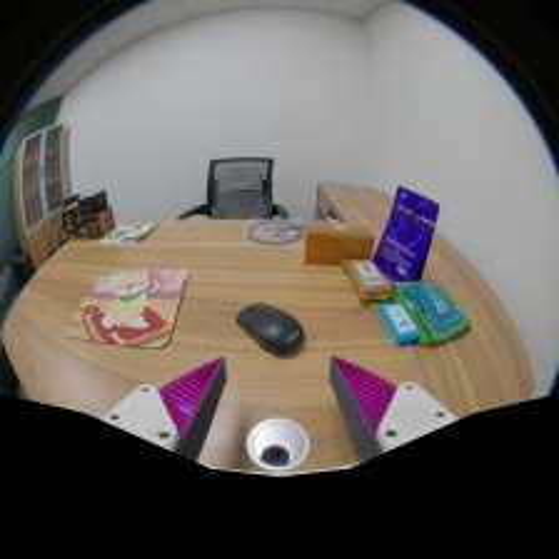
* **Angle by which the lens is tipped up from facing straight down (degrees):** 54
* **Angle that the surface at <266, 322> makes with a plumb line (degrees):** 77
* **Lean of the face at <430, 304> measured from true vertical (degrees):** 85
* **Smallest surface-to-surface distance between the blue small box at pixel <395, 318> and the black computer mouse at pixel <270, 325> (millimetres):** 148
